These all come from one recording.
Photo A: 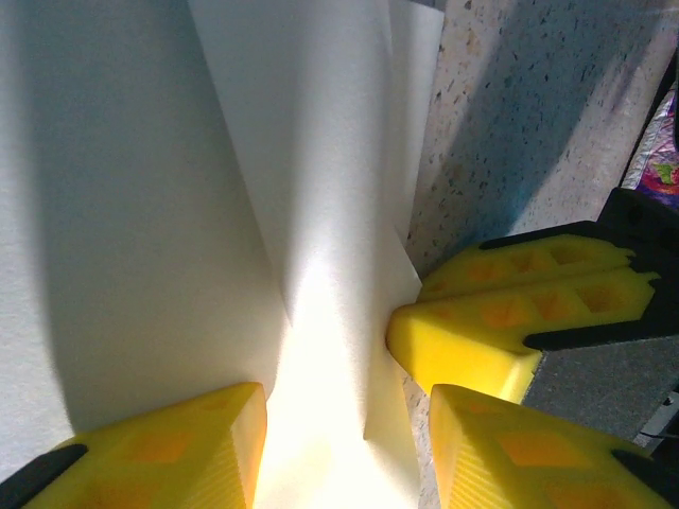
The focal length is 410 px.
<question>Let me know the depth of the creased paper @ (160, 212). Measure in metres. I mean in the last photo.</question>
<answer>0.065 metres.</answer>
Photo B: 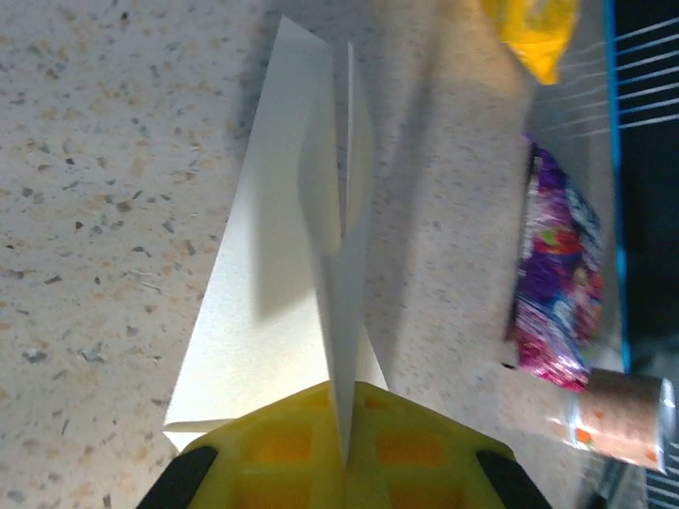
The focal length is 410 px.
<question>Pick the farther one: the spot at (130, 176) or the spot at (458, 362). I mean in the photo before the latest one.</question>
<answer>Farther: the spot at (458, 362)</answer>
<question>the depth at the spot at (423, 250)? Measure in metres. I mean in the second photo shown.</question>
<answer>0.204 metres.</answer>
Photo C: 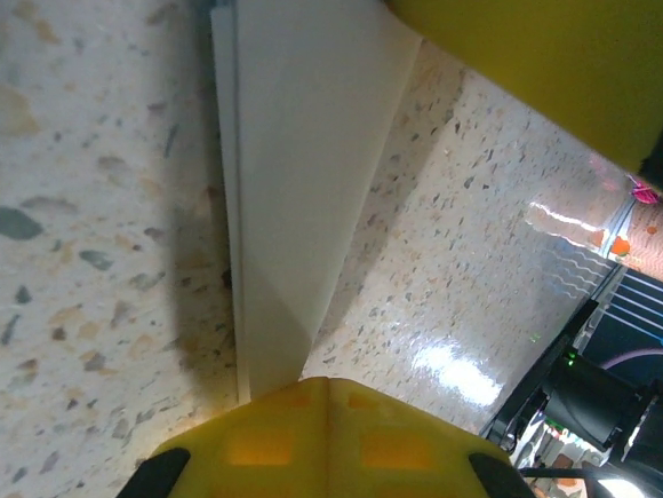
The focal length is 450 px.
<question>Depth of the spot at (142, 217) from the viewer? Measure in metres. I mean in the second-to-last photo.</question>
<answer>Around 0.111 metres.</answer>
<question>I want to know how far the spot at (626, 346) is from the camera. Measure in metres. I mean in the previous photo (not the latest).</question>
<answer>That's 0.553 metres.</answer>
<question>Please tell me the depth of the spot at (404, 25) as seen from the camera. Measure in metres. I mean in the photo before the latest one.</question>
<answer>Close to 0.195 metres.</answer>
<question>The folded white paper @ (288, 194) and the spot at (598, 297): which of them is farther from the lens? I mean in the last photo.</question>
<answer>The spot at (598, 297) is the farther one.</answer>
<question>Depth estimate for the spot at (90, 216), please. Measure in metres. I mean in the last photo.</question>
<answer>It's about 0.046 metres away.</answer>
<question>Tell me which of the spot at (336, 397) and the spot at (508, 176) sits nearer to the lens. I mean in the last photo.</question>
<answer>The spot at (336, 397), it seems.</answer>
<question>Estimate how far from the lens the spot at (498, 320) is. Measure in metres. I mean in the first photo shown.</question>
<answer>0.105 metres from the camera.</answer>
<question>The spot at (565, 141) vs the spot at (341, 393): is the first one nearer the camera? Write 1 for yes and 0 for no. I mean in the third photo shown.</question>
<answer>0</answer>
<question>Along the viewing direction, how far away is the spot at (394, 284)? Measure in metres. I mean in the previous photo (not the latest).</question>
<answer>Maybe 0.188 metres.</answer>
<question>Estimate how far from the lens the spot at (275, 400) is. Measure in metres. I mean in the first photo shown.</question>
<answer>Looks like 0.097 metres.</answer>
